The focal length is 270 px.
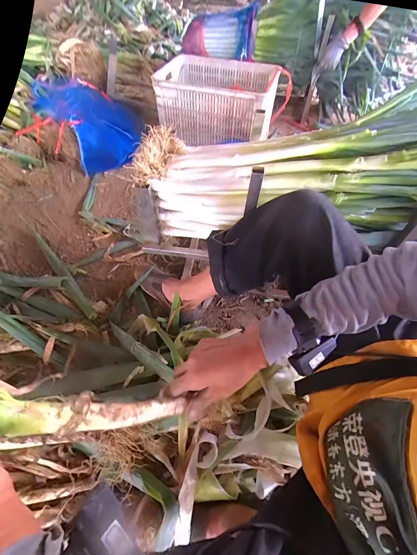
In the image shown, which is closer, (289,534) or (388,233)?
(289,534)

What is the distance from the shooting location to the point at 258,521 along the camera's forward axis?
302mm

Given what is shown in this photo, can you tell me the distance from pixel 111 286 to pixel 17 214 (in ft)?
1.849

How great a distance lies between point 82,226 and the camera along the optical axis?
1064 mm

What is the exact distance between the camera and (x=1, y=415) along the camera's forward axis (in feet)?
0.831

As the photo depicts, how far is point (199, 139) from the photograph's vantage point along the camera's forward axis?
134.7 cm

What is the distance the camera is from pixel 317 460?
1.203ft

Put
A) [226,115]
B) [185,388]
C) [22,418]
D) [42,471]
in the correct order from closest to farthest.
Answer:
[22,418] → [185,388] → [42,471] → [226,115]

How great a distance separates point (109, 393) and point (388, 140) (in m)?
0.814

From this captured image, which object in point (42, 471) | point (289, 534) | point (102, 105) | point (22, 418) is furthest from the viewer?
point (102, 105)

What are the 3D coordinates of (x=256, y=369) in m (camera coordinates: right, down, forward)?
(0.066, 0.128, 0.375)

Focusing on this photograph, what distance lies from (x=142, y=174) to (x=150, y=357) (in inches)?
17.17

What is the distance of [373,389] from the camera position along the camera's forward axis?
1.206 ft

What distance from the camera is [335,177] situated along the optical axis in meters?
0.556

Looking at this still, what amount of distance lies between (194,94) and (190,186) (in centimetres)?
84.1

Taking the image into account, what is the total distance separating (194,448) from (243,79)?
176.8cm

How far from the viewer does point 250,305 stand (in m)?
0.863

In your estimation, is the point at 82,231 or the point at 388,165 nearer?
the point at 388,165

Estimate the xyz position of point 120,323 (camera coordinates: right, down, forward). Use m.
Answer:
(-0.271, 0.143, 0.830)

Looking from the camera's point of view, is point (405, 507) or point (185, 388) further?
point (185, 388)

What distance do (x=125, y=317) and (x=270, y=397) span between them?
48.4 centimetres

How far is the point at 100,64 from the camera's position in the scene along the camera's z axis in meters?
1.496

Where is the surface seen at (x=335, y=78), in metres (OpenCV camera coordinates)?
(0.688, -1.078, 1.464)
